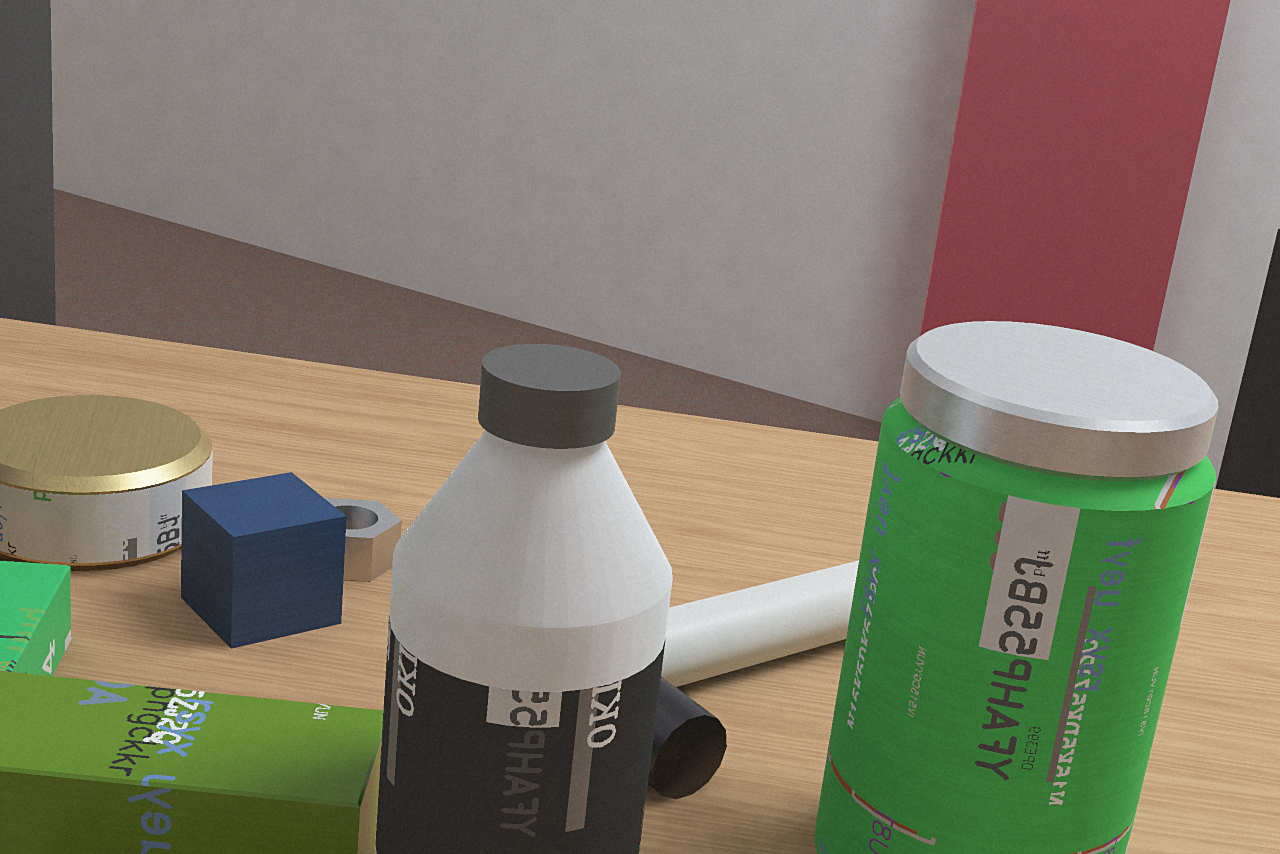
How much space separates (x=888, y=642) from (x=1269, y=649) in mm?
264

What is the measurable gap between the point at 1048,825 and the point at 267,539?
0.257 meters

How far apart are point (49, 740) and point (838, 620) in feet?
0.873

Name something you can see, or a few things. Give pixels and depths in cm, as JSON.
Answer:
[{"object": "jar", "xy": [1016, 594], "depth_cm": 40.7}, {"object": "cube", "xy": [262, 558], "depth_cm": 55.2}]

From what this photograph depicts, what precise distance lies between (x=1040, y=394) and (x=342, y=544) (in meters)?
0.254

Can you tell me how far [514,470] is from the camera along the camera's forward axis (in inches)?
14.60

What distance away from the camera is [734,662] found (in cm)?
56.4

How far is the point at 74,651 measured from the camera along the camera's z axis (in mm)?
545

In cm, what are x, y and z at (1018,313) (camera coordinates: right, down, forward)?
(54.5, -16.3, 251.8)

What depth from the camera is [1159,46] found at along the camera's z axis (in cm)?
236.8

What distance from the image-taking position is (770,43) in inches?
109.17

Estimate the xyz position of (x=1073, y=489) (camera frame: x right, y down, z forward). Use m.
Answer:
(0.099, 0.014, 0.400)

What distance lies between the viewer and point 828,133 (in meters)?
2.764

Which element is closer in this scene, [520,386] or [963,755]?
[520,386]

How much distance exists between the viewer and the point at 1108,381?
422mm

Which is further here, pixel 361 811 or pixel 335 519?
pixel 335 519

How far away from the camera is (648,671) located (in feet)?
1.269

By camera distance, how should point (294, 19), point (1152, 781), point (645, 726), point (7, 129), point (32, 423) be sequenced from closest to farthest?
point (645, 726) → point (1152, 781) → point (32, 423) → point (7, 129) → point (294, 19)
